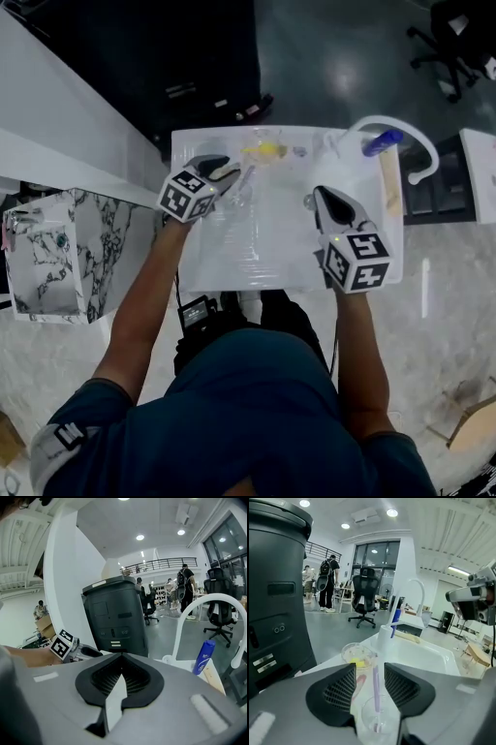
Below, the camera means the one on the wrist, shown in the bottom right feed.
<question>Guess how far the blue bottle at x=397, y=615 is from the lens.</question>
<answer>46.8 cm.</answer>
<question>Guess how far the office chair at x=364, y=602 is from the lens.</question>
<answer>158.4 cm.</answer>
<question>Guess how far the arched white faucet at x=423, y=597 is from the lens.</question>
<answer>40.4 cm.</answer>
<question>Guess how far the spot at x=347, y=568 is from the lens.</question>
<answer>549.6 cm.</answer>
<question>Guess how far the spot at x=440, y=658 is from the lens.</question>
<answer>37.3 cm.</answer>
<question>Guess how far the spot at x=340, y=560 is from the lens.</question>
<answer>553.1 cm.</answer>
